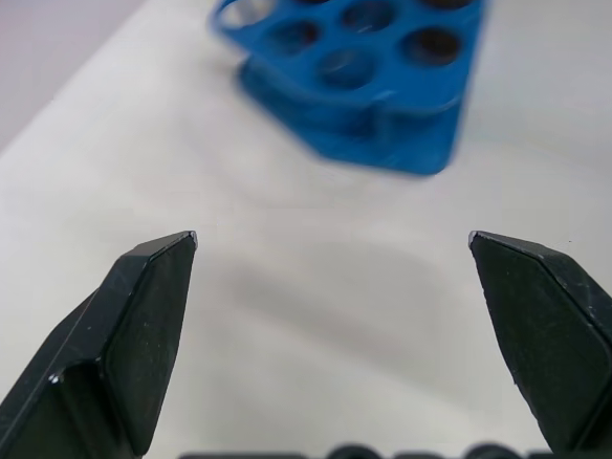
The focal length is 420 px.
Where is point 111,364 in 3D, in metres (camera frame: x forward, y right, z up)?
(0.060, -0.029, -0.020)

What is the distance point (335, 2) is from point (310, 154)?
0.076 m

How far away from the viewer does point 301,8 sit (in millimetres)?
209

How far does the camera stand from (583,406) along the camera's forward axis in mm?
66

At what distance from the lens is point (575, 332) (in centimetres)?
6.7

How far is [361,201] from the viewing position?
7.85 inches

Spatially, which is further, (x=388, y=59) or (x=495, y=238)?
(x=388, y=59)

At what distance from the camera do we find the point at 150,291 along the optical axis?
73 mm

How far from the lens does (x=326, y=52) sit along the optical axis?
0.634 ft

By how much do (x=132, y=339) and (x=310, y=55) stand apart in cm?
16.6

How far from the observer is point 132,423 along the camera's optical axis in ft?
0.216

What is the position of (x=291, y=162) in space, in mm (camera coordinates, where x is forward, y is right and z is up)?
(219, -8, 35)

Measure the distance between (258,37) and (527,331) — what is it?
0.622 ft

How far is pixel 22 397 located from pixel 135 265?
0.086 ft

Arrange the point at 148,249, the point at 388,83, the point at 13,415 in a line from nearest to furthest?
1. the point at 13,415
2. the point at 148,249
3. the point at 388,83

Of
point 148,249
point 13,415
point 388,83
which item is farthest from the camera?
point 388,83

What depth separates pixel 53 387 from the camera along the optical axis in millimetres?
56

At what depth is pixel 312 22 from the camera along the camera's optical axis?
0.205 meters

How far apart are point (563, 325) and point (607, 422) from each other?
1.5cm

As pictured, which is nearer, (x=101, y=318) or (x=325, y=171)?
(x=101, y=318)

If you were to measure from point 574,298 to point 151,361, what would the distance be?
0.239 feet

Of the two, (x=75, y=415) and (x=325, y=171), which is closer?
(x=75, y=415)

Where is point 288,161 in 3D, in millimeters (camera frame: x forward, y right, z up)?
(219, -9, 36)
